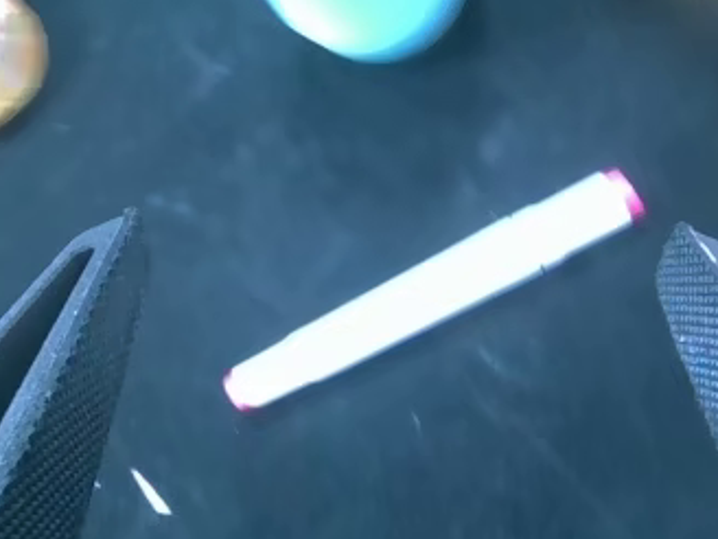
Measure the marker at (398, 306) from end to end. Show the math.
Physical size ≈ 15.5 cm
Edge pixels: (227, 393), (632, 190)
Apparent size = √((632 - 227)² + (393 - 190)²) = 453 px
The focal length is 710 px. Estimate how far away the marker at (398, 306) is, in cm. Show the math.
Distance from the camera = focal length × physical size / apparent size = 710 × 15.5 / 453 = 24.3 cm
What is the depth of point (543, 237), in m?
0.236
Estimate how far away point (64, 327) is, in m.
0.102
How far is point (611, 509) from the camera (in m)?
0.224
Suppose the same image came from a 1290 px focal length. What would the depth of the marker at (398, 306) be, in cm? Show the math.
Distance from the camera = focal length × physical size / apparent size = 1290 × 15.5 / 453 = 44.1 cm
